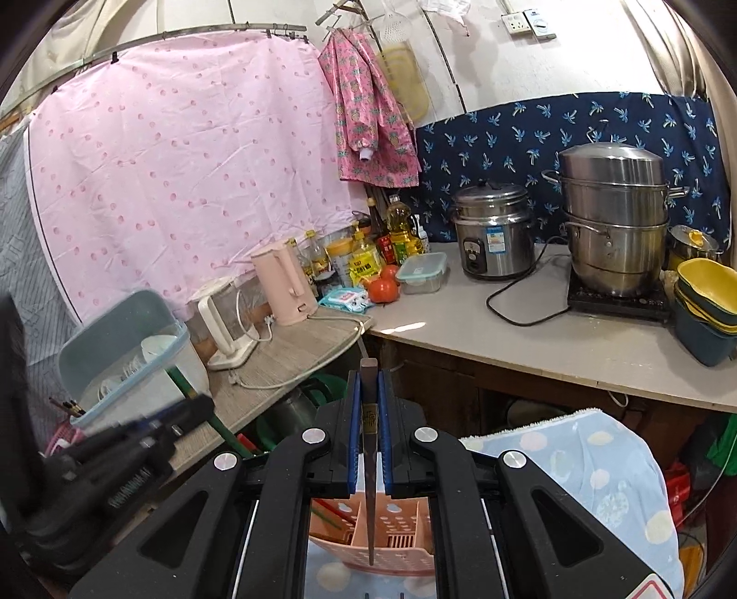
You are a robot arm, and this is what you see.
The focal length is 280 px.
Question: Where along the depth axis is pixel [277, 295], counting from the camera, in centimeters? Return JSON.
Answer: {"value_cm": 82.9}

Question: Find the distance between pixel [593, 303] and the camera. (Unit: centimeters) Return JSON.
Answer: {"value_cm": 49.3}

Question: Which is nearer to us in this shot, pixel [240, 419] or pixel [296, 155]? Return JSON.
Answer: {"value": "pixel [240, 419]"}

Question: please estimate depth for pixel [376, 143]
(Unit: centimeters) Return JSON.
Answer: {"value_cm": 91.3}

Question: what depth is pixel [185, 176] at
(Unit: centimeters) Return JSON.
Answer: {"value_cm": 65.9}

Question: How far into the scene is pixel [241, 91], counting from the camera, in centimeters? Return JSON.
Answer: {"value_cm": 71.2}

